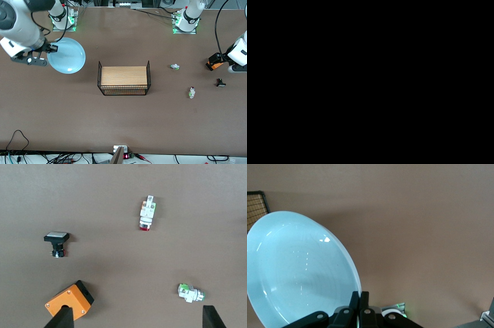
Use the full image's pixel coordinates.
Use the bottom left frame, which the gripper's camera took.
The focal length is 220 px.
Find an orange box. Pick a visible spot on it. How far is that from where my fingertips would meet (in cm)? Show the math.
Where the fingertips would meet: at (139, 311), depth ≈ 16.4 cm
Orange box: at (71, 300), depth ≈ 51.5 cm
Ahead = object depth − fingertip depth = 51.5 − 16.4 = 35.1 cm
Right of the fingertips ≈ -18.3 cm
Down from the fingertips ≈ 10.6 cm
Straight-line distance = √(ahead² + right² + down²) = √(35.1² + (-18.3)² + 10.6²) = 41.0 cm
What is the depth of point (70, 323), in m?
0.147
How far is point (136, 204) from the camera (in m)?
0.536
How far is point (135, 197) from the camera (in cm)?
53.3
